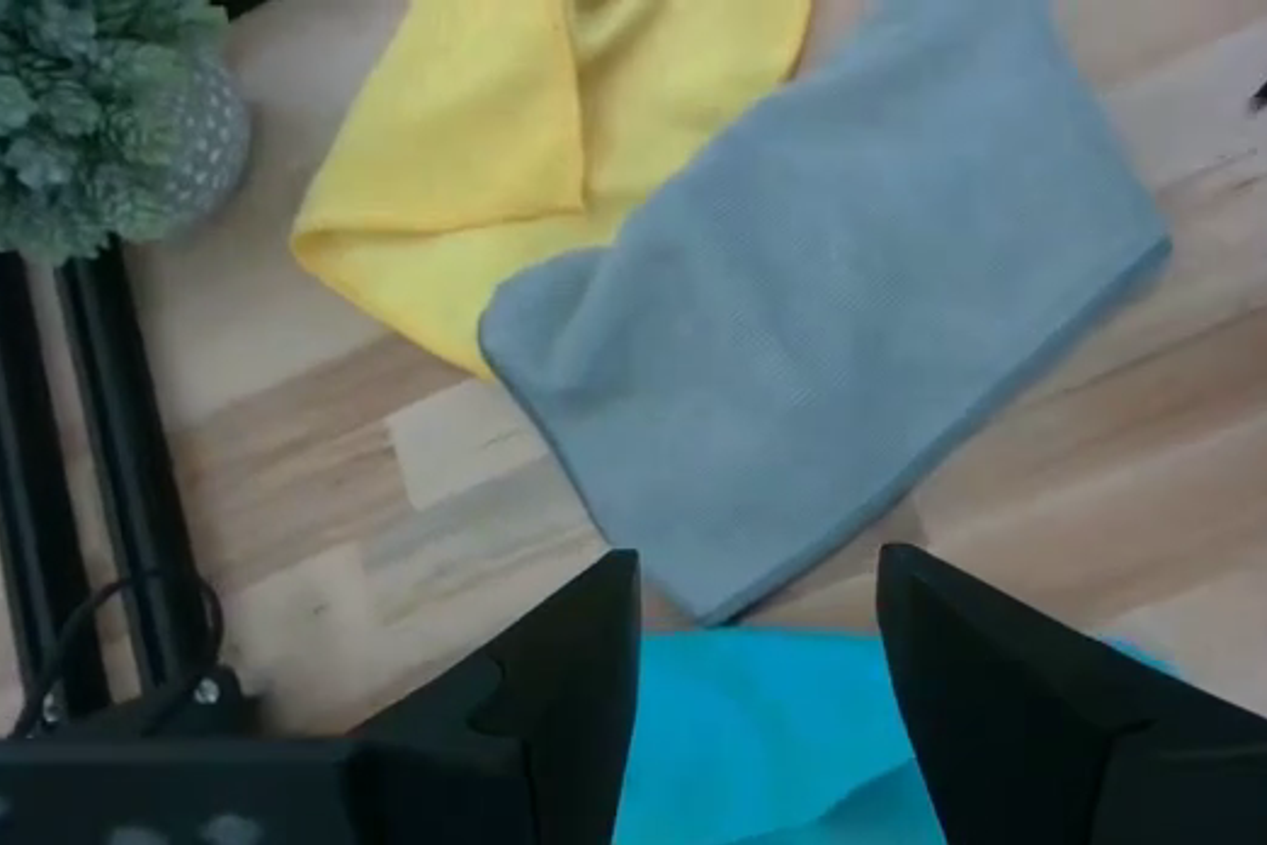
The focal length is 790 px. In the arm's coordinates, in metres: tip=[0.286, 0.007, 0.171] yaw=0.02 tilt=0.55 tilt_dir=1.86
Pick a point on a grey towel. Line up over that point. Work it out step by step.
Grey towel: pixel (753, 363)
Going straight down, the gripper lands at: (794, 584)
Error right in the image ≈ -0.010 m
Error up in the image ≈ 0.075 m
Image right, in the arm's axes = (cos(yaw), sin(yaw)) = (cos(0.02), sin(0.02)) = (1.000, 0.020)
Image up, in the arm's axes = (-sin(yaw), cos(yaw)) = (-0.020, 1.000)
Move = error right × image right + error up × image up = -0.010 × (1.000, 0.020) + 0.075 × (-0.020, 1.000) = (-0.011, 0.075) m
Target = tip + move = (0.286, 0.007) + (-0.011, 0.075) = (0.275, 0.082) m
Length of the move = √((-0.011)² + 0.075²) = 0.076 m
Lined up to begin with (within 0.02 m)? 0.076 ≥ 0.02, so no
